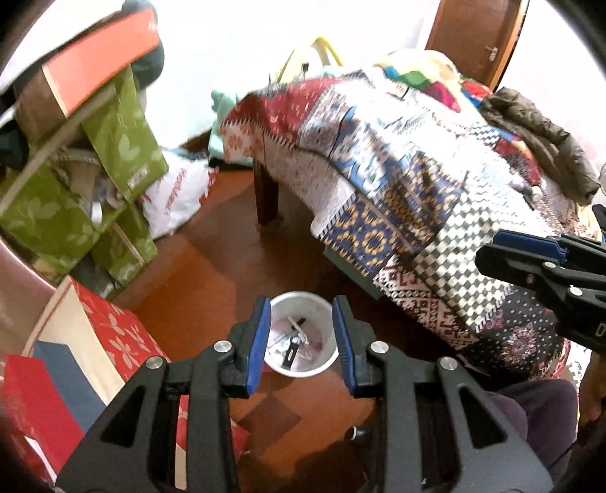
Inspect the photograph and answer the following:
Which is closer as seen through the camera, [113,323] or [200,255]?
[113,323]

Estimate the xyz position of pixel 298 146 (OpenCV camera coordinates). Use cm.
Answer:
(-1.0, -17.8, 40.0)

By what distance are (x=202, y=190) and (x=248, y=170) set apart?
23.3 centimetres

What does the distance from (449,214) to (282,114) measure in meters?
0.34

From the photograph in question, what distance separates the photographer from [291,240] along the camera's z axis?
790 millimetres

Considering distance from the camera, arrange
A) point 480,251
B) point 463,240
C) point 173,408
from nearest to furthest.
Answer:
point 173,408 < point 480,251 < point 463,240

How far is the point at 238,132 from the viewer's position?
0.47m

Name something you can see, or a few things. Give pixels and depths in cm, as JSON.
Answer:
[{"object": "patchwork cloth", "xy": [409, 182], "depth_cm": 33.6}, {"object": "black box", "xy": [290, 352], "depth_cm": 57.6}, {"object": "white round trash bin", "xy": [325, 306], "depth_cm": 49.1}]

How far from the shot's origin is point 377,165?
0.34 meters

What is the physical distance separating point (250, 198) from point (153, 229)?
1.264 feet

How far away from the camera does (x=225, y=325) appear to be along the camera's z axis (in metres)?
0.63

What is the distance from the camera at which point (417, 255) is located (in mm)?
359

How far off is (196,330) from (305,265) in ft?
1.31

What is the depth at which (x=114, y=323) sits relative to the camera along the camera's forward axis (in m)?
0.38

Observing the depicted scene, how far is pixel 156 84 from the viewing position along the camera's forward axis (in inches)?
23.47

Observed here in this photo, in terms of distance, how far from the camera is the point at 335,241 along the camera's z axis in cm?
39.0

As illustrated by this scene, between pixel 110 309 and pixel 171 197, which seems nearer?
pixel 110 309

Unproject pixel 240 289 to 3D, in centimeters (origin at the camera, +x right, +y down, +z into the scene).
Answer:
(-19.4, 13.9, 68.6)
